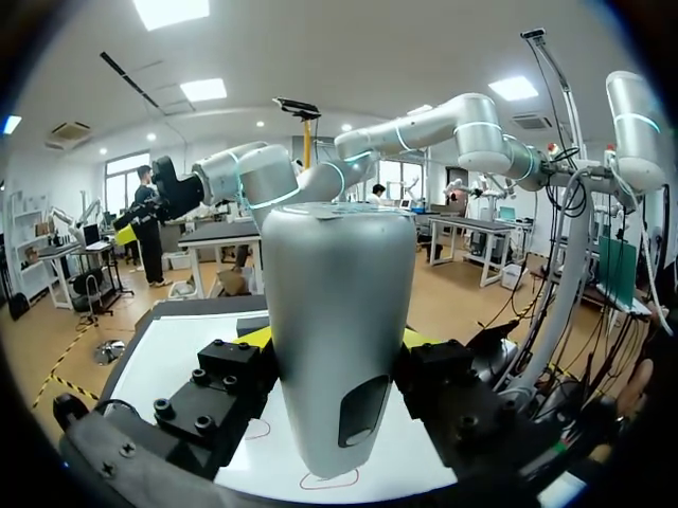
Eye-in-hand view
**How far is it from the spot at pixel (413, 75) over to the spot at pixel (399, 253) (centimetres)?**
I'd say 314.5 centimetres.

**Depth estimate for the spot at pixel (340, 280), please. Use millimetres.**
About 68 millimetres.

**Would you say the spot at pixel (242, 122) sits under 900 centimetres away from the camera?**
yes

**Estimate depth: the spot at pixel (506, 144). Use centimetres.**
37.4 centimetres.

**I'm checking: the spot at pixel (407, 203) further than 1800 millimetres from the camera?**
yes

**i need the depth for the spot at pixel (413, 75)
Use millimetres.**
Estimated at 2118 millimetres.

